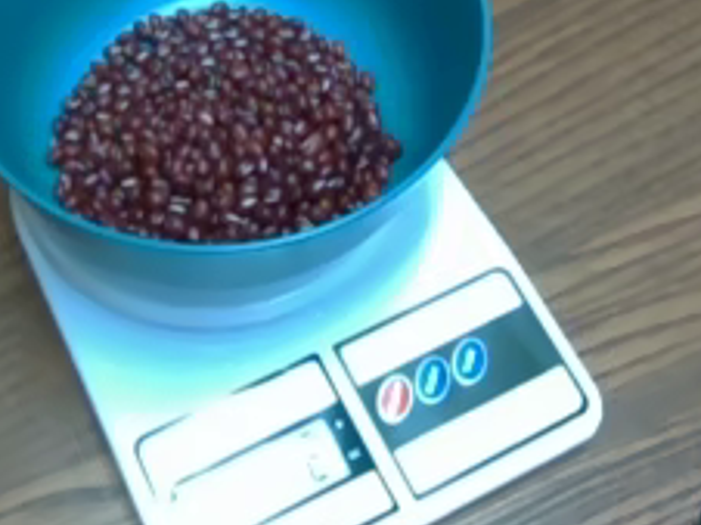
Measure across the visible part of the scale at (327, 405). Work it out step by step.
Real size ≈ 15.1 cm
Opposite edges: (101, 422), (504, 244)
Size in the image = √((504 - 101)² + (422 - 244)²) = 441 px
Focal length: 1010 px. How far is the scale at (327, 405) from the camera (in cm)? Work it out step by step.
Depth = focal length × real size / size in the image = 1010 × 15.1 / 441 = 34.6 cm
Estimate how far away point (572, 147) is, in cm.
40.0
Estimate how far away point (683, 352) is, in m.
0.354
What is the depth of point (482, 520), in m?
0.327
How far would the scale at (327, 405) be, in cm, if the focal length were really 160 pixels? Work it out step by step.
Depth = focal length × real size / size in the image = 160 × 15.1 / 441 = 5.5 cm
